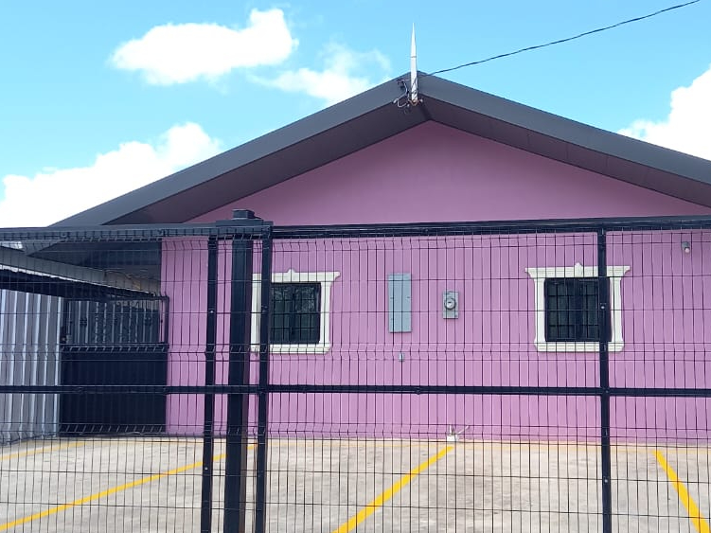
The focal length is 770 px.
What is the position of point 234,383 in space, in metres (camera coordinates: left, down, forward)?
(0.79, 0.78, 5.19)

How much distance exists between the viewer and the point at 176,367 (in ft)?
31.6

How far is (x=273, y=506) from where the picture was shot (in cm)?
702

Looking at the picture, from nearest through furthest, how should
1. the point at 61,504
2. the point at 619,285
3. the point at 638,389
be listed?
1. the point at 638,389
2. the point at 61,504
3. the point at 619,285

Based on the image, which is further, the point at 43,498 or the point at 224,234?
the point at 43,498

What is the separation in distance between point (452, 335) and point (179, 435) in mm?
4290

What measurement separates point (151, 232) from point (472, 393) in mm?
2523

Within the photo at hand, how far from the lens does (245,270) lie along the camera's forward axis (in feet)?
17.5

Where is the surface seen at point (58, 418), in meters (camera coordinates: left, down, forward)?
(3.29, 1.70, 8.96)

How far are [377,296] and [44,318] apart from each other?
496 cm

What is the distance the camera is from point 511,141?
11.9 m

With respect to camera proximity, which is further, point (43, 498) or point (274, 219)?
point (274, 219)

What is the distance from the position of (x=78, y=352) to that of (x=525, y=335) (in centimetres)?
639

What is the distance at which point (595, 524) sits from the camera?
5963mm

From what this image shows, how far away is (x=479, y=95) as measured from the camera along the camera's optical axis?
11102 millimetres

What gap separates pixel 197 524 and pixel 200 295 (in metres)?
1.88

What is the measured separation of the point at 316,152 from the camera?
12.3 meters

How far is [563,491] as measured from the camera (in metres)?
7.70

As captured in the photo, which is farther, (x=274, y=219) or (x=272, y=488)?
(x=274, y=219)

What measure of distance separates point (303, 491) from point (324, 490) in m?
0.58

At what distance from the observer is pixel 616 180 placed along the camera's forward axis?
11.6 metres

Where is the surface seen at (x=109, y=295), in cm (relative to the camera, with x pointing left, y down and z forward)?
(246, 30, 808)

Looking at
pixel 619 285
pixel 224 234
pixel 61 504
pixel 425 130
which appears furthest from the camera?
pixel 425 130
